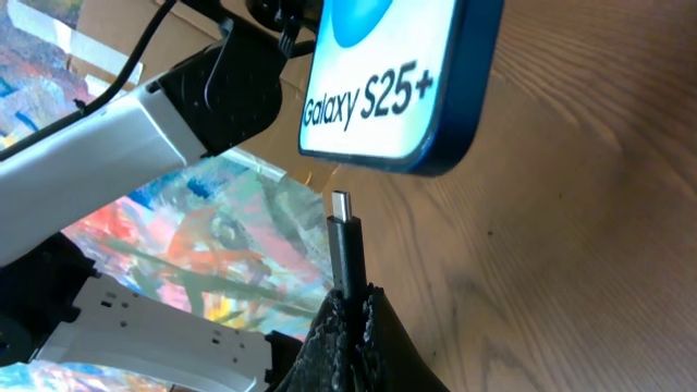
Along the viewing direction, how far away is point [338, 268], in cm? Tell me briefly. 9 centimetres from the camera.
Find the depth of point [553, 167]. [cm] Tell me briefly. Depth: 38 centimetres.
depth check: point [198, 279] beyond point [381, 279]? Yes.
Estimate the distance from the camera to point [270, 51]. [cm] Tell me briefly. 22 centimetres, roughly.
